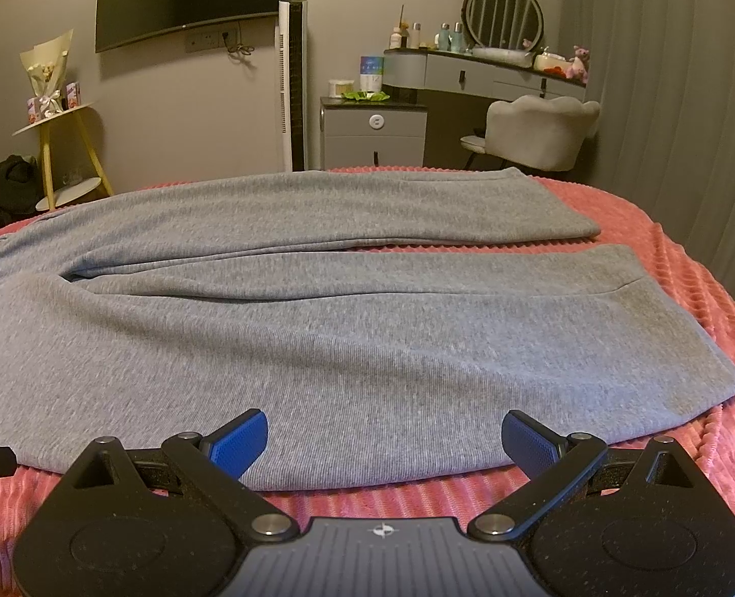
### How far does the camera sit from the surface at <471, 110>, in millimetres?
1361 millimetres.

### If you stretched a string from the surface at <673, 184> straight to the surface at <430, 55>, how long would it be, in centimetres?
96.5 centimetres.

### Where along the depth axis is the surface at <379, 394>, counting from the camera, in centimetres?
23.2 centimetres.

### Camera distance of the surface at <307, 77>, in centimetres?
148.7 centimetres.

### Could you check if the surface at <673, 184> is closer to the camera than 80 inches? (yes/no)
Yes.

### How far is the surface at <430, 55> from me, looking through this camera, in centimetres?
118.5 centimetres.

